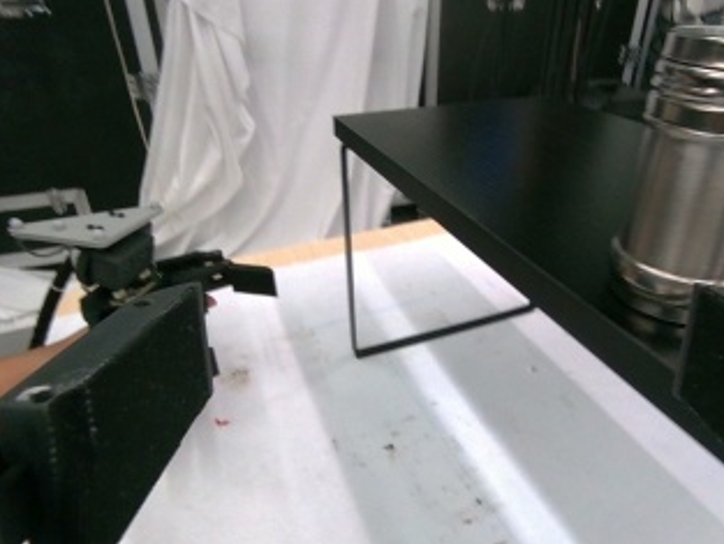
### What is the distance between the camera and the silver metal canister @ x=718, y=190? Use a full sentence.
The scene depth at the silver metal canister @ x=718, y=190 is 0.124 m.

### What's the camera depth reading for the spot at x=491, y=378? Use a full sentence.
The image puts the spot at x=491, y=378 at a depth of 0.441 m.

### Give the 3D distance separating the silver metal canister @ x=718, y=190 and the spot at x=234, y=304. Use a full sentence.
The spot at x=234, y=304 lies at a distance from the silver metal canister @ x=718, y=190 of about 0.495 m.

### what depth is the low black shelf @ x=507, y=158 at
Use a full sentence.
By my estimate, the low black shelf @ x=507, y=158 is 0.286 m from the camera.

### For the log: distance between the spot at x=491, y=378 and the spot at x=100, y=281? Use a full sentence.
Measured in 3D, the distance from the spot at x=491, y=378 to the spot at x=100, y=281 is 0.320 m.

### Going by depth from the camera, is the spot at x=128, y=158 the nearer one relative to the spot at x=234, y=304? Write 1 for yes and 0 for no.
0

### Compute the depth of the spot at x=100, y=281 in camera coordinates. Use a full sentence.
Along the camera's viewing axis, the spot at x=100, y=281 is 0.362 m out.

